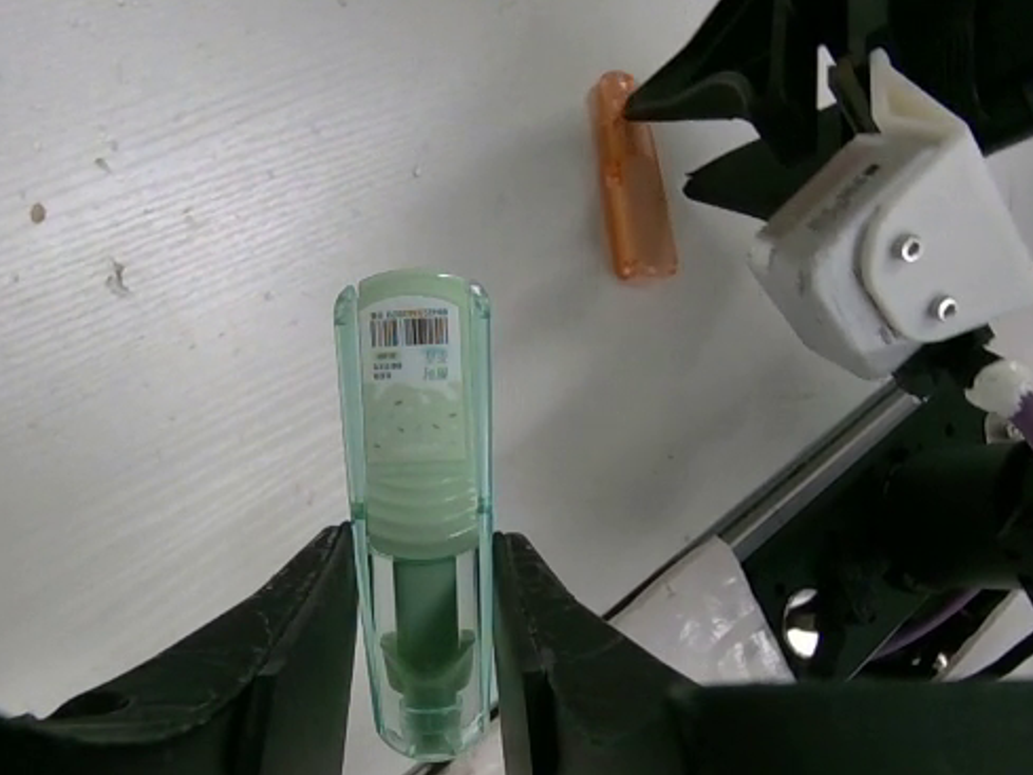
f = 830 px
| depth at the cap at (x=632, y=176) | 32.2 centimeters |
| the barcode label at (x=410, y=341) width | 1.6 centimeters |
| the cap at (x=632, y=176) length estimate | 8.5 centimeters |
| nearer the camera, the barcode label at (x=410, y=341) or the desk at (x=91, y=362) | The barcode label |
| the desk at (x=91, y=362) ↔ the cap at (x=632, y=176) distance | 21.0 centimeters |
